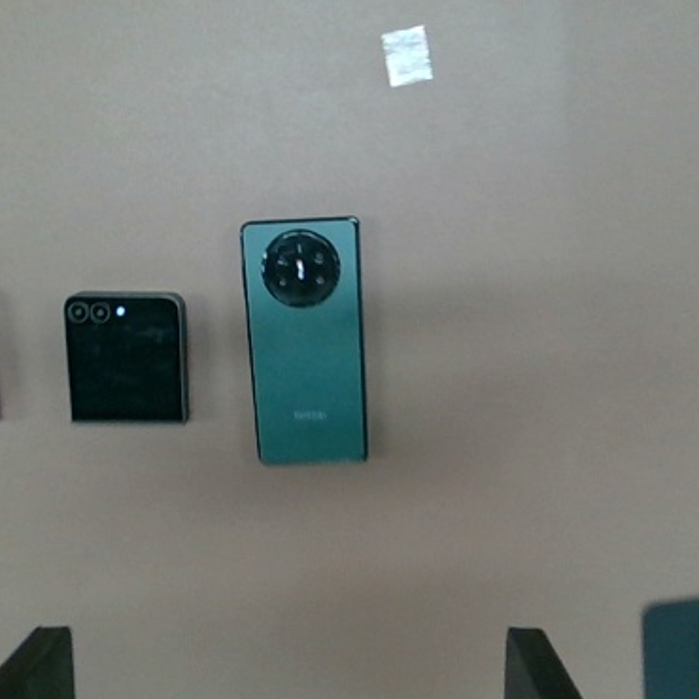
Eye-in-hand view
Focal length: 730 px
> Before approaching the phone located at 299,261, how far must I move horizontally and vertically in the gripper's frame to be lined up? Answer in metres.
0.013 m left; 0.102 m up.
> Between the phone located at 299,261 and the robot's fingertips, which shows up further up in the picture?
The phone located at 299,261.
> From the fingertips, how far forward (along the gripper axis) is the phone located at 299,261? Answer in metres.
Approx. 0.288 m.
